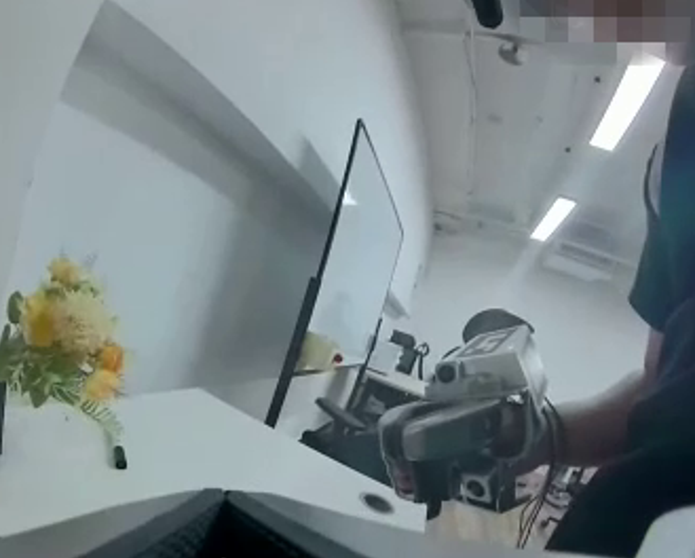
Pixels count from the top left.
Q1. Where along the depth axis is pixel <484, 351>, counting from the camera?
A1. 30.5 cm

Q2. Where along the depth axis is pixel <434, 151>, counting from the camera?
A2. 401.6 cm

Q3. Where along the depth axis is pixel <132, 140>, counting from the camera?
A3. 61.0 cm

